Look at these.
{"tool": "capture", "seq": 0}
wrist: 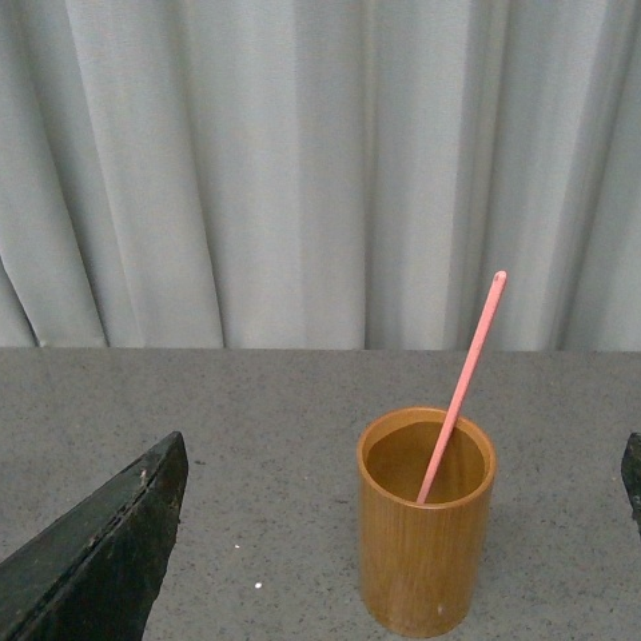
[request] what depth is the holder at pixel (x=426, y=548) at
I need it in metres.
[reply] 0.294 metres
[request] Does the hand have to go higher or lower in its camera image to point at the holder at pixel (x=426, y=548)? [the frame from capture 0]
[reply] down
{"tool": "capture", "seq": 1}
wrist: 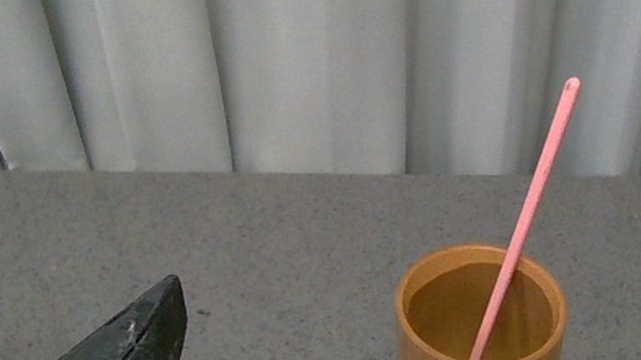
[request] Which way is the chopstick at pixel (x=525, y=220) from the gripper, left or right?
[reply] right
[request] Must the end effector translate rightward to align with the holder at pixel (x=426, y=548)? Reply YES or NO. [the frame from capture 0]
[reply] YES
